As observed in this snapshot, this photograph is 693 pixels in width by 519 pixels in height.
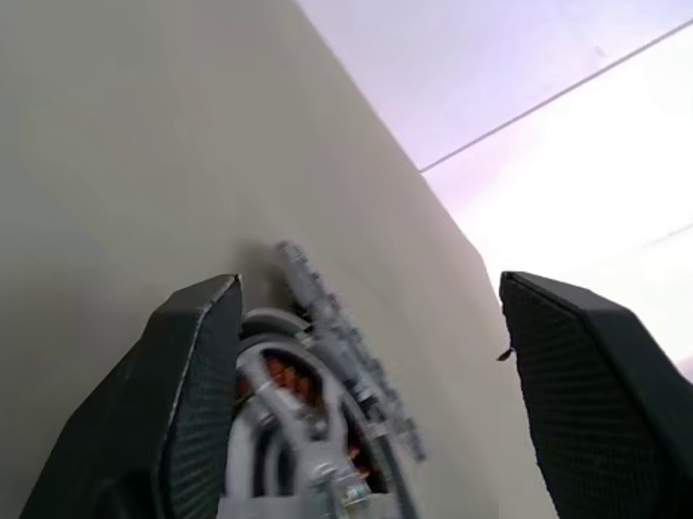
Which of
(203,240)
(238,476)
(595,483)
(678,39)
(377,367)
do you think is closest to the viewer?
(595,483)

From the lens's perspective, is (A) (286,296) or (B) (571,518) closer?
(B) (571,518)

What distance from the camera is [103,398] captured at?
6.6 cm

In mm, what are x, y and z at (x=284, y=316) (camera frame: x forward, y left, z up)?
(183, 19, -18)

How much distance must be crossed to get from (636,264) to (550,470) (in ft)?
3.374

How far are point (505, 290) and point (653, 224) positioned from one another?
1.024m

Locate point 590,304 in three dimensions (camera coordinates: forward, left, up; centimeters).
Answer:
(8.3, -3.3, -0.6)

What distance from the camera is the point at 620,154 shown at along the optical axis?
969 mm

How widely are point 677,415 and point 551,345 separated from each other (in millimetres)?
22

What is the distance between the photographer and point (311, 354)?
17.7cm

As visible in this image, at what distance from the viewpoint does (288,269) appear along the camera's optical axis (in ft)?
0.691

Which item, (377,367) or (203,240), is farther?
(377,367)

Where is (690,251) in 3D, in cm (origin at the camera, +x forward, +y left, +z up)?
(99.1, -55.6, 1.4)

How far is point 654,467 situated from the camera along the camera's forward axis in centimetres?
6.4

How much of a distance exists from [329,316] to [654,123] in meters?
0.909

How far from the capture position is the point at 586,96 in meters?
0.928

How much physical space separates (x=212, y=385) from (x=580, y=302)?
5.2 centimetres

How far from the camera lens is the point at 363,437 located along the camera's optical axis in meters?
0.169

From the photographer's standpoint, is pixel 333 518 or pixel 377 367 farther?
pixel 377 367

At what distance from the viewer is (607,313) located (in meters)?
0.080

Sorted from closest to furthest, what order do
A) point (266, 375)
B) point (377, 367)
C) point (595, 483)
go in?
point (595, 483), point (266, 375), point (377, 367)

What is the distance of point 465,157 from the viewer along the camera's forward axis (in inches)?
42.55

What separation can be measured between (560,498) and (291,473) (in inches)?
2.40
